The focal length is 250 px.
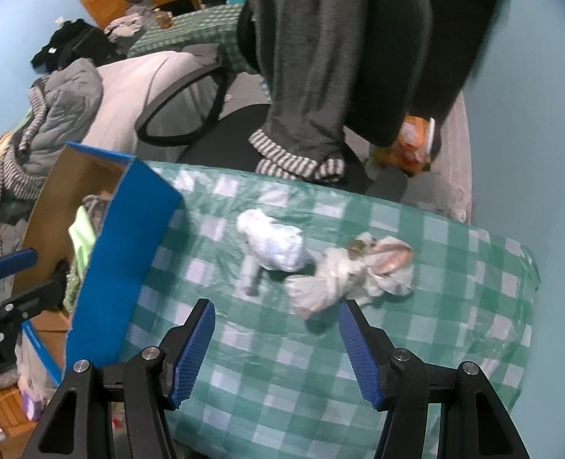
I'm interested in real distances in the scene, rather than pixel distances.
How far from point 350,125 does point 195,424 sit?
1.991 ft

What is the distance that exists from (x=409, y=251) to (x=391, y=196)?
0.477 ft

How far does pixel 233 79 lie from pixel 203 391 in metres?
1.636

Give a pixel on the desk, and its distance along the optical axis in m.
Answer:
[328, 405], 0.230 m

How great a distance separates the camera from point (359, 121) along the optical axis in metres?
0.469

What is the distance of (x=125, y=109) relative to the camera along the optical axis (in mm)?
811

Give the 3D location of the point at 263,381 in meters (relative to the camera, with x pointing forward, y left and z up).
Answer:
(0.250, 0.021, -0.174)

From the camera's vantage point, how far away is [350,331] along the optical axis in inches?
3.93

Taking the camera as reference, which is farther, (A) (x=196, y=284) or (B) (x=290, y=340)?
(A) (x=196, y=284)

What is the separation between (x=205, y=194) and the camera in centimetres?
33.1

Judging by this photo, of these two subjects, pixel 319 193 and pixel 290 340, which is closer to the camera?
pixel 290 340

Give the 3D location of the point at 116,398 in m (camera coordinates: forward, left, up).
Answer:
(0.057, 0.057, -0.057)

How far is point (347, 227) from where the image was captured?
289 millimetres

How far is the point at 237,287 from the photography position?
0.287m

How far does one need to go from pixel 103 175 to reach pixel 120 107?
0.722 metres

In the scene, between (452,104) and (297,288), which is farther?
(452,104)

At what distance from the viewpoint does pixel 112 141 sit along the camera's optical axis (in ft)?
2.551

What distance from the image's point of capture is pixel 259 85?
4.372ft
